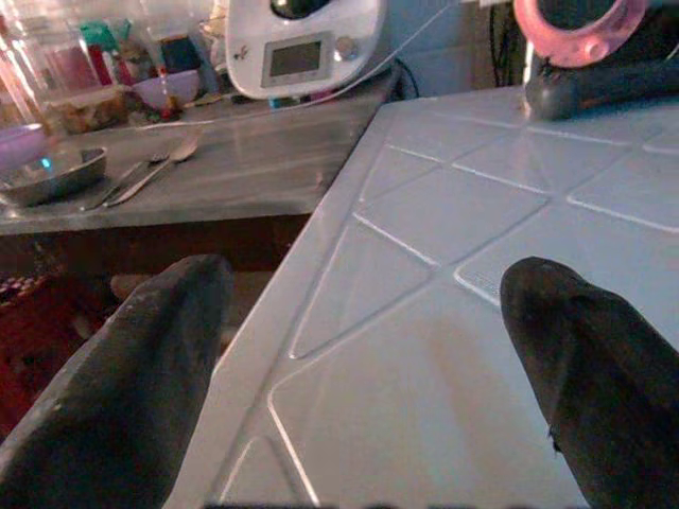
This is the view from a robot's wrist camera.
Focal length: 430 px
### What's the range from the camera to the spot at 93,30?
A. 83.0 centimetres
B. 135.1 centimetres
A

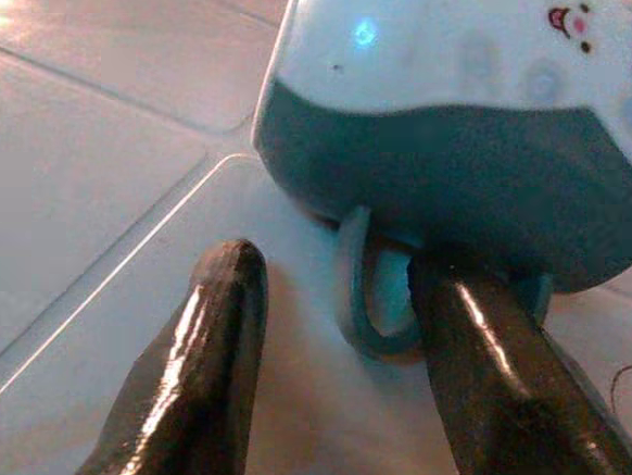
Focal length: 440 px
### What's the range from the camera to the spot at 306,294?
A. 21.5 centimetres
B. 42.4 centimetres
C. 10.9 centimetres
C

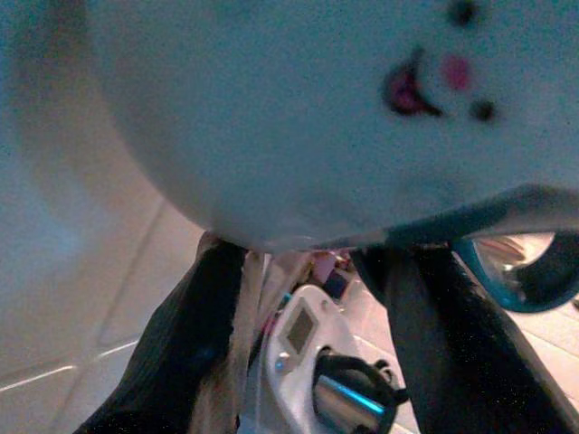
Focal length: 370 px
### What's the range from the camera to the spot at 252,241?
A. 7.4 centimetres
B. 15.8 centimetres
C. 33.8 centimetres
A

